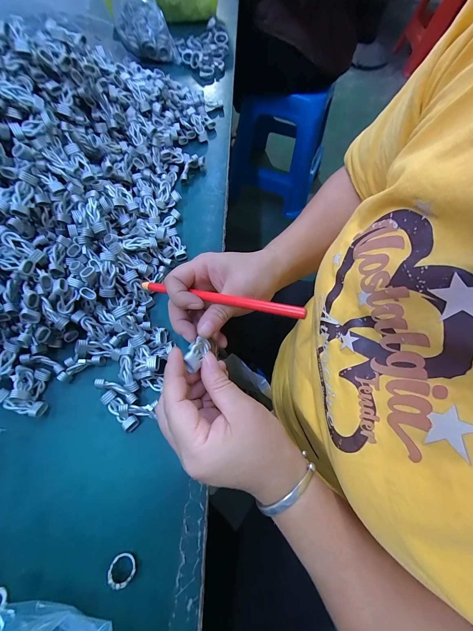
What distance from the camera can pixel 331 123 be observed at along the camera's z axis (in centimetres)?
140.5

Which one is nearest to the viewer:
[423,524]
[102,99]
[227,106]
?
[423,524]

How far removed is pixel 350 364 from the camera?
17.9 centimetres

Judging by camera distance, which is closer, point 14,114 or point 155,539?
point 155,539

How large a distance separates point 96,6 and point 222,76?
0.669 feet

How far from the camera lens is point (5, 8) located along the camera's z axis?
1.209 ft

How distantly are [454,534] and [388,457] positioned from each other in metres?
0.04

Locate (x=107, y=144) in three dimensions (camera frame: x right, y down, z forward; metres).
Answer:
(-0.164, -0.216, 0.334)

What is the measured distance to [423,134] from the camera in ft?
0.51

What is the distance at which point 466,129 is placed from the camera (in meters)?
0.13

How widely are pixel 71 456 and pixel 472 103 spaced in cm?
38.2

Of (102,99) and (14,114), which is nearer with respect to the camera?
(14,114)

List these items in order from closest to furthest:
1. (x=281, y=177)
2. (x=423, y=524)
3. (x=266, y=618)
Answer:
1. (x=423, y=524)
2. (x=266, y=618)
3. (x=281, y=177)

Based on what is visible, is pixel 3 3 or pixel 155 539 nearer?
pixel 155 539

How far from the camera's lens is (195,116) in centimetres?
40.1

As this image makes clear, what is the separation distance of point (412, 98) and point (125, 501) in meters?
0.38

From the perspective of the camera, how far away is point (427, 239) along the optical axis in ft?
0.49

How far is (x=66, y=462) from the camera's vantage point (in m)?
0.25

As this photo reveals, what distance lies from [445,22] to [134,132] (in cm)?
194.2

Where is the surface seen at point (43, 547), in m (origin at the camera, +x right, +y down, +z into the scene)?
(-0.163, 0.196, 0.223)

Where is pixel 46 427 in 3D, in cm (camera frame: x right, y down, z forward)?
(-18.6, 11.0, 25.8)

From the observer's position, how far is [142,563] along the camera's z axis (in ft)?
0.72

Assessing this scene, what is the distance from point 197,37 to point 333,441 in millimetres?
687
